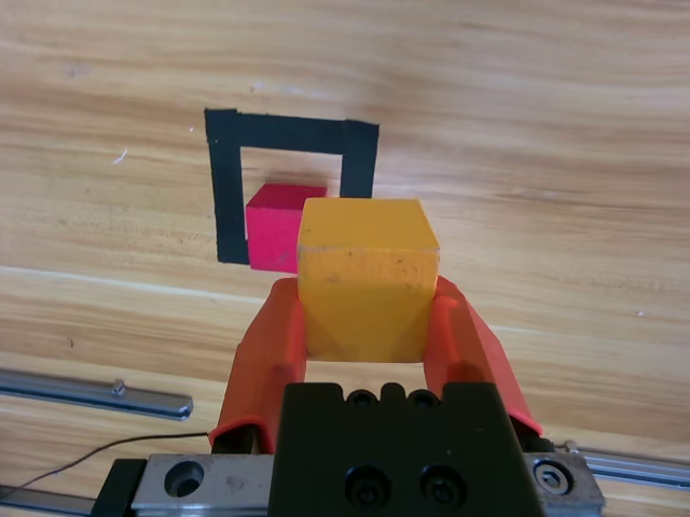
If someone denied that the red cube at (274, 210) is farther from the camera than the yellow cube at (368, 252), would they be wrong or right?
Wrong.

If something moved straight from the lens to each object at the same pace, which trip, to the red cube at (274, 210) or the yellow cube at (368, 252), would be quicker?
The yellow cube.

